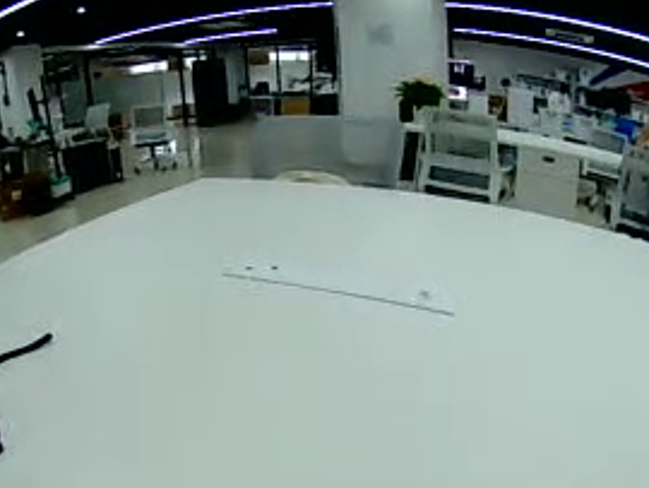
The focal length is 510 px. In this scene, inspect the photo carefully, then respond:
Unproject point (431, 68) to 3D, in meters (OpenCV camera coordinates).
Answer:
(1.220, -1.989, 5.361)

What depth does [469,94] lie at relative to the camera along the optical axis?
5.362 meters

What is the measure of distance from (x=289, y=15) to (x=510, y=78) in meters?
2.823

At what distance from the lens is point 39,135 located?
4.569 metres

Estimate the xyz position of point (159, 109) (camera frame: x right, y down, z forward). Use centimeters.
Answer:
(-184.6, -168.2, 572.0)

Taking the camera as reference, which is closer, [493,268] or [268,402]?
[268,402]

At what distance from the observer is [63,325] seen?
524 mm

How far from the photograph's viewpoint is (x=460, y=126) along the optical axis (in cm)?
290.6

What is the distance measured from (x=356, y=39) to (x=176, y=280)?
547.8 centimetres

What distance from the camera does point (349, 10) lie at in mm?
5455

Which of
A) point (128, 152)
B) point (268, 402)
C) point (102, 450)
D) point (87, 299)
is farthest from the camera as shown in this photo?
point (128, 152)

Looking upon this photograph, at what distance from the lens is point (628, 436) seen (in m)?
0.365

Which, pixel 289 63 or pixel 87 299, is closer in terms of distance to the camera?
pixel 87 299

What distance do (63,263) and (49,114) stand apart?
4.947 m

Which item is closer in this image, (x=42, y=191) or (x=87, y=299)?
(x=87, y=299)

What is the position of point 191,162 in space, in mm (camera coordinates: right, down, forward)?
(-1401, -932, 5398)

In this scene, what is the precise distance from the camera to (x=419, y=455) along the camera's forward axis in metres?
0.339

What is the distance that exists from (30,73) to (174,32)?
1.870 meters

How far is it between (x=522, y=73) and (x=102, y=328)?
6676 millimetres

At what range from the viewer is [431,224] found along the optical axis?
2.977 ft

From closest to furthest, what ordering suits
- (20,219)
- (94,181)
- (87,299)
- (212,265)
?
(87,299) → (212,265) → (20,219) → (94,181)

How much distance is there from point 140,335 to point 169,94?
597.3 cm

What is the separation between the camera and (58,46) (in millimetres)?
5531
